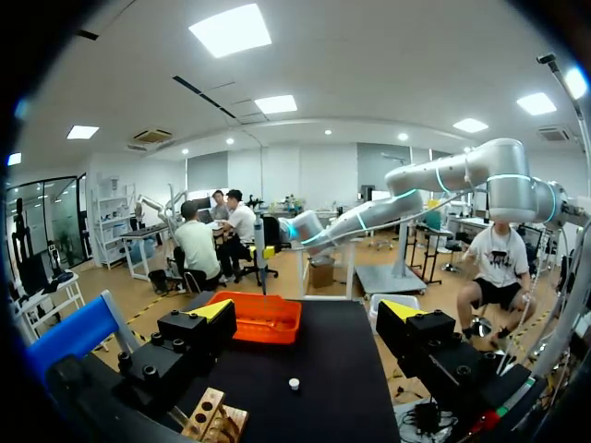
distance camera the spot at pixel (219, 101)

approximately 2.259 m

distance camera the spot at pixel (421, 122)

approximately 3.019 m

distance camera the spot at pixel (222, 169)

approximately 5.312 m

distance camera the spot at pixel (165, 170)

approximately 4.623 m

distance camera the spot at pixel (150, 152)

approximately 3.505 m

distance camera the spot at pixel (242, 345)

approximately 0.478 m

